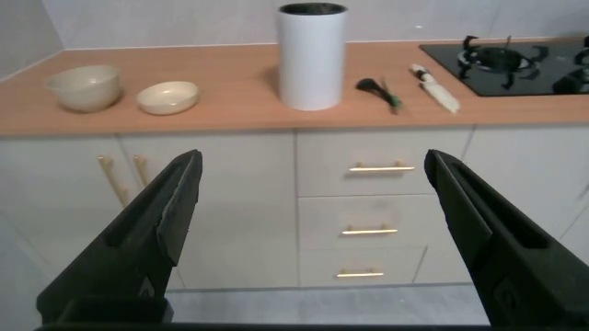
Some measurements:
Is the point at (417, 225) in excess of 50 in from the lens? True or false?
False

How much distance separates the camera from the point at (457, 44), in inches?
Roughly 40.1 in

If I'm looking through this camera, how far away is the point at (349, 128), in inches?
Roughly 24.6 in

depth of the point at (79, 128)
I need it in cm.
Roughly 60.6 cm

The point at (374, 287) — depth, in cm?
Roughly 107.8 cm

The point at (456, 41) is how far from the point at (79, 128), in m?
Roughly 1.162 m

